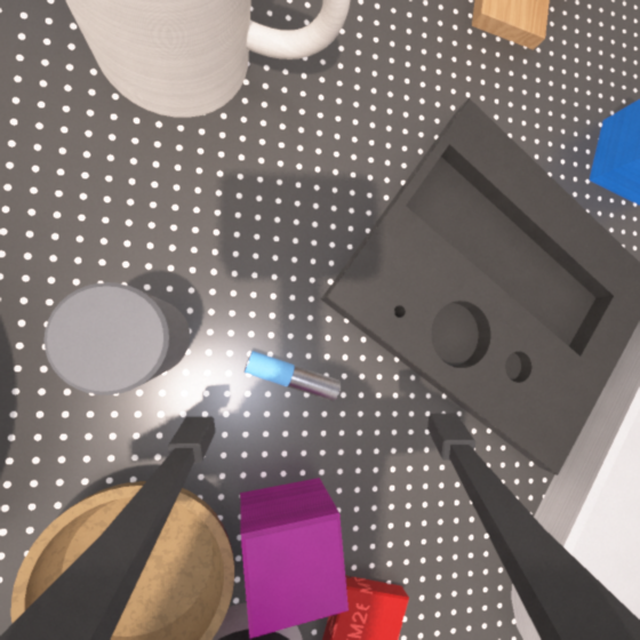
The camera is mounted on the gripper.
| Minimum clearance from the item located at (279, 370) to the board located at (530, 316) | 3cm |
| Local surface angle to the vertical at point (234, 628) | 1° |
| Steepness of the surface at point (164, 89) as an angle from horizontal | 90° |
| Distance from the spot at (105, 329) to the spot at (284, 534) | 9cm |
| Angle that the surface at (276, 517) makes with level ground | 90° |
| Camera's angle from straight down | 13° |
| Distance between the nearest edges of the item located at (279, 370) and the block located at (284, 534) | 4cm |
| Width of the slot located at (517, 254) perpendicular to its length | 4cm |
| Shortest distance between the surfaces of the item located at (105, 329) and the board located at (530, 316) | 6cm |
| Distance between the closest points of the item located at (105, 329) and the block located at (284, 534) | 6cm |
